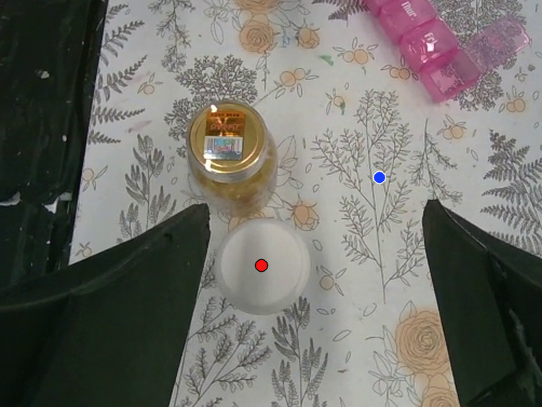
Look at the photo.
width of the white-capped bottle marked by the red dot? 4.6 centimetres, roughly.
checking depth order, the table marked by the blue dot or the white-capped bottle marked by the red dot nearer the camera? The closer one is the white-capped bottle.
